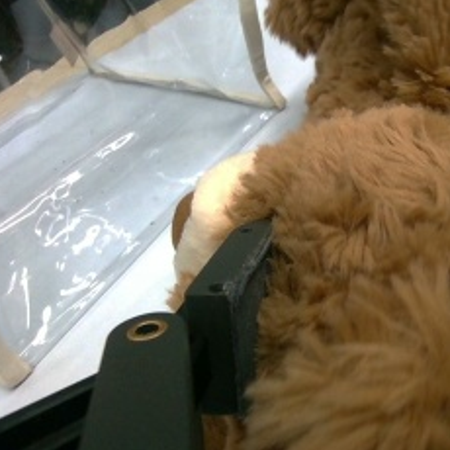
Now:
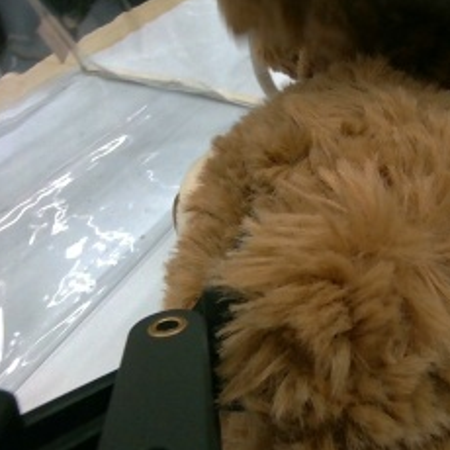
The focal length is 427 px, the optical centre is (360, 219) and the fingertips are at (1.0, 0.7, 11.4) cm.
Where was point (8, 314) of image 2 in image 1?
[32, 292]
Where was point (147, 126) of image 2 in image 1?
[153, 123]
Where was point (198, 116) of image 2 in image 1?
[201, 113]
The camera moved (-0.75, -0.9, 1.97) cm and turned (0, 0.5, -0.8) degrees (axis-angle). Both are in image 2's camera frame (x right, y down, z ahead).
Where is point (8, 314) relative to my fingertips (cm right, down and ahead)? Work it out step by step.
In image 1: (32, 292)
Lens distortion: small
Corrected for the turn = (32, 292) rotated by (0, -0.5, 0.8) degrees = (25, 288)
Parallax in y = 288 − 314 = -26 px
Pixels from centre = 288 − 219 = 69 px
Depth = (focal length × move down − pixels from centre × move ahead) ÷ parallax = (427 × (-0.9) − 69 × 1.97) ÷ (-26) = (-384.3 − 135.93) ÷ (-26) = -520.23 ÷ (-26) = 20.0 cm
Right of the camera ≈ -16.7 cm
Down from the camera ≈ 4.5 cm
Offset = (right, down, depth) − fingertips = (-16.7, 4.5, 20.0) − (1.0, 0.7, 11.4) = (-17.7, 3.8, 8.6) cm
Between the fingers? no
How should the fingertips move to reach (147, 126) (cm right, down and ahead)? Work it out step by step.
In image 1: (153, 123)
Lens distortion: small
Corrected for the turn = (153, 123) rotated by (0, -0.5, 0.8) degrees = (150, 120)
Parallax in y = 120 − 126 = -6 px, too small to triangulate
Estimated depth ≈ 31.2 cm
Right of the camera ≈ -15.7 cm
Down from the camera ≈ -6.9 cm
Offset = (right, down, depth) − fingertips = (-15.7, -6.9, 31.2) − (1.0, 0.7, 11.4) = (-16.7, -7.6, 19.8) cm
Between the fingers? no
